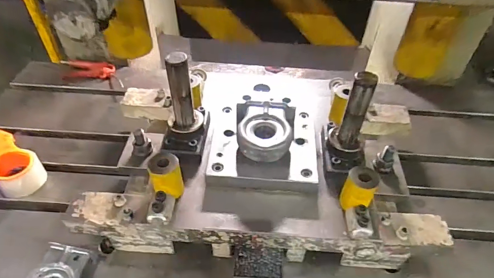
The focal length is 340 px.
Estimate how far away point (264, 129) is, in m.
0.621
